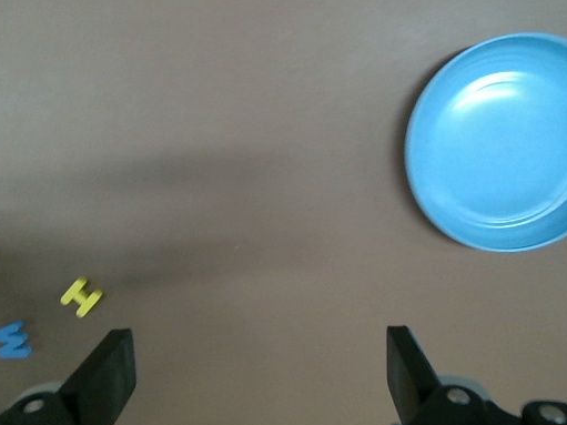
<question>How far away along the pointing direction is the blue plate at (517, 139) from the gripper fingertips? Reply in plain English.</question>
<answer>I'd say 24.5 cm.</answer>
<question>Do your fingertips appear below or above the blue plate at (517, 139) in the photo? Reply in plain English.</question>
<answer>The fingertips appear below the blue plate at (517, 139) in the photo.</answer>
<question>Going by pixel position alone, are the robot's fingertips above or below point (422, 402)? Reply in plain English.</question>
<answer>The robot's fingertips appear above point (422, 402) in the picture.</answer>
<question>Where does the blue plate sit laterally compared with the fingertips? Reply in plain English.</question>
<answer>Approximately 22.8 cm to the right.</answer>
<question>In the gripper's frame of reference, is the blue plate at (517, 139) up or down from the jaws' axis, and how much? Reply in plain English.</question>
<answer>Move 6.7 cm up.</answer>
